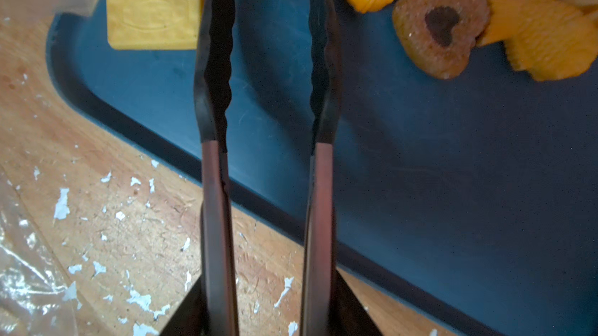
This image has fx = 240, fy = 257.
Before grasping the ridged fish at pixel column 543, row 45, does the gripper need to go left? no
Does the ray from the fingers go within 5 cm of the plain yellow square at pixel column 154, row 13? no
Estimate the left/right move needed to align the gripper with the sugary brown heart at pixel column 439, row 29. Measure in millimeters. 95 mm right
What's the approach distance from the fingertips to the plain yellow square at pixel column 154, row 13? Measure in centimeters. 9.1 cm
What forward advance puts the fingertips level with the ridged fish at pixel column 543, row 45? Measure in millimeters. 80 mm
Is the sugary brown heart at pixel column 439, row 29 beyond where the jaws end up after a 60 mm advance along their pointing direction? yes
